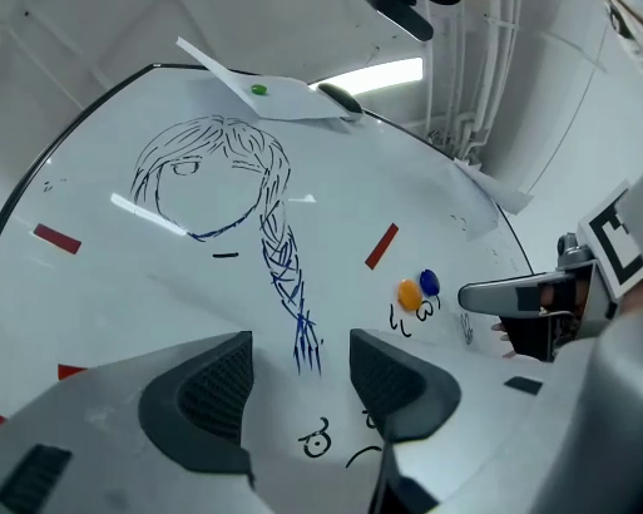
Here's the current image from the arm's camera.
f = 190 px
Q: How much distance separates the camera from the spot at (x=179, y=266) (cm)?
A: 10.5 centimetres
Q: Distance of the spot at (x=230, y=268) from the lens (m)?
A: 0.120 metres
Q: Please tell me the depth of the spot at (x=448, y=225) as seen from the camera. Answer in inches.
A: 11.5 inches
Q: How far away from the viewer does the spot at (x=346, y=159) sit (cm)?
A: 24.5 centimetres
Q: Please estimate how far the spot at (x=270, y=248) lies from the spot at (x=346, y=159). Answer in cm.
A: 18.4 centimetres
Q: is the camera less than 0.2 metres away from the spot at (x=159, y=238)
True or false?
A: true
